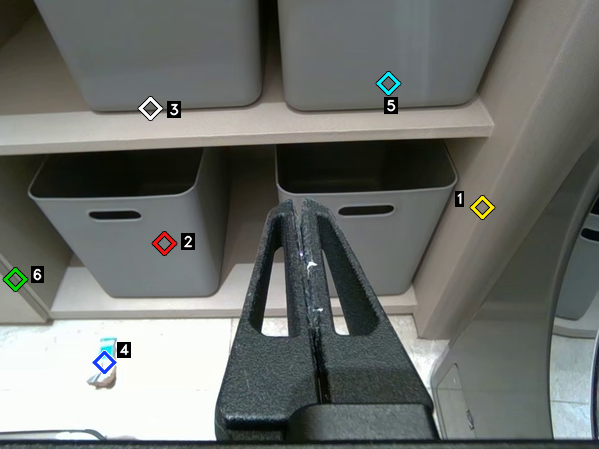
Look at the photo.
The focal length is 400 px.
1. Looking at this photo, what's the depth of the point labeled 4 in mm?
~737 millimetres
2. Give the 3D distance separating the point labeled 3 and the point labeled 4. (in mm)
~507 millimetres
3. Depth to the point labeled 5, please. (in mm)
~471 millimetres
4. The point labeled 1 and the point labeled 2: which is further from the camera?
The point labeled 2
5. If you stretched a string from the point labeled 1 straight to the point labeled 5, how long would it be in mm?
~200 millimetres
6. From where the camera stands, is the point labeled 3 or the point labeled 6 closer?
The point labeled 3
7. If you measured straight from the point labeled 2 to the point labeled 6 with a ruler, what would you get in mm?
~287 millimetres
